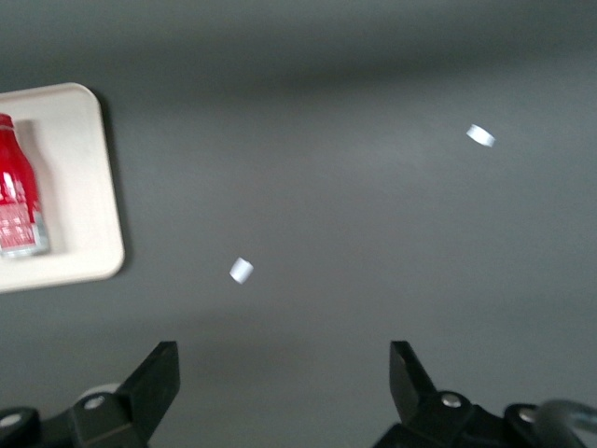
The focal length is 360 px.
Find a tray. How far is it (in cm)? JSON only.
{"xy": [59, 126], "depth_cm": 50.0}
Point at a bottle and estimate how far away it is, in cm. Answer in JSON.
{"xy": [23, 237], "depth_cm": 46.5}
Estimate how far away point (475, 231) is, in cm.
49.9
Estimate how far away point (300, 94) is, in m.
0.495
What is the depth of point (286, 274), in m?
0.506
